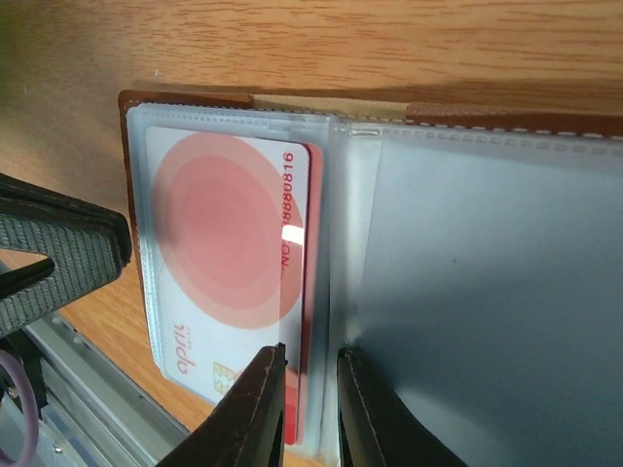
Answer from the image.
The camera sees pixel column 312, row 93 at a depth of 8.8 cm.
The depth of pixel column 329, row 110 is 8.6 cm.
The nearer to the camera, of pixel column 110, row 235 and pixel column 78, row 102, is pixel column 110, row 235.
The camera is separated from pixel column 204, row 399 by 12.5 cm.
Comparing pixel column 85, row 30 with pixel column 198, row 33, the object at greater depth is pixel column 85, row 30.
The segment joining pixel column 85, row 30 and pixel column 329, row 110 has a length of 10.9 cm.
